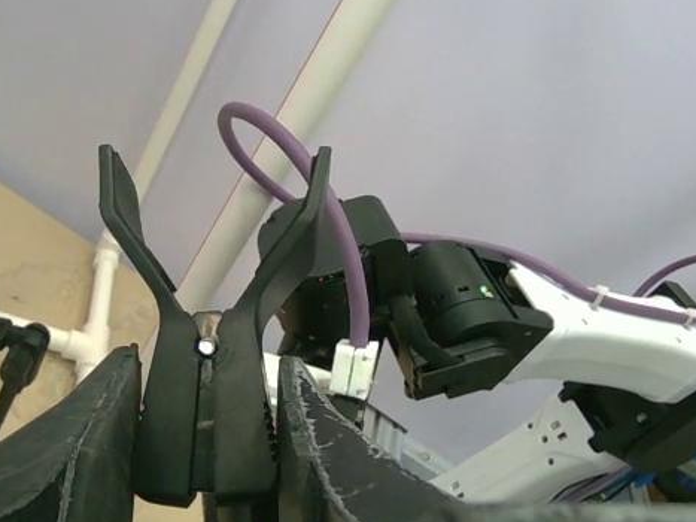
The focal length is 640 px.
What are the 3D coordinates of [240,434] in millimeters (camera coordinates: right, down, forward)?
(-22, 35, 128)

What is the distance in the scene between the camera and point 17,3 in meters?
0.756

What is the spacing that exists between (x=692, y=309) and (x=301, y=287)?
0.325 meters

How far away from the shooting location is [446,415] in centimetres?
93.9

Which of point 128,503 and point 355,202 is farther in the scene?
point 355,202

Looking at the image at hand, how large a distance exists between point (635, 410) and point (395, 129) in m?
0.399

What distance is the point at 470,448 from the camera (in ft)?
3.129

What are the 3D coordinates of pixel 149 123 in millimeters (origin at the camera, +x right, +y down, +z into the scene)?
(-256, -178, 796)

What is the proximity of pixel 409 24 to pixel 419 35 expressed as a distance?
1.6 centimetres

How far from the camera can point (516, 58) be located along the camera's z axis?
71.8 centimetres

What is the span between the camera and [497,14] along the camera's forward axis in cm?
70.1

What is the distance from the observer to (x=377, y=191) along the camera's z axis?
2.634 ft

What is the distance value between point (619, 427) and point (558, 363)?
15.1 centimetres

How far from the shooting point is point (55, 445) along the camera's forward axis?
0.083 m

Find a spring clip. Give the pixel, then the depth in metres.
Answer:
(207, 388), 0.135 metres

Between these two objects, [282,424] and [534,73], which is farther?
[534,73]

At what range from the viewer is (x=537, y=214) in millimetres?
788

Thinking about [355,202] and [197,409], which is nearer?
[197,409]
